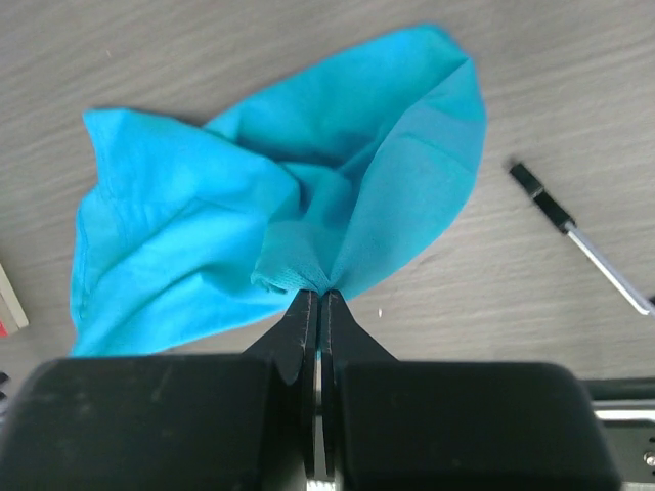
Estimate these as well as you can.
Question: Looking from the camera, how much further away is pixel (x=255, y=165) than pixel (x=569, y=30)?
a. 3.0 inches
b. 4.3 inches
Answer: a. 3.0 inches

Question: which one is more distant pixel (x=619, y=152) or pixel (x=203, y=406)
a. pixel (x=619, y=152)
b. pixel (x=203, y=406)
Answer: a. pixel (x=619, y=152)

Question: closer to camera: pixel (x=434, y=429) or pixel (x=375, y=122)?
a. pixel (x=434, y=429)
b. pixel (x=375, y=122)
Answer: a. pixel (x=434, y=429)

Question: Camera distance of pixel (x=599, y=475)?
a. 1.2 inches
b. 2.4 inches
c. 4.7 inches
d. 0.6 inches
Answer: a. 1.2 inches

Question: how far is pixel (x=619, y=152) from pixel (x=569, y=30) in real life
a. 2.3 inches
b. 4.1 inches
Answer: b. 4.1 inches

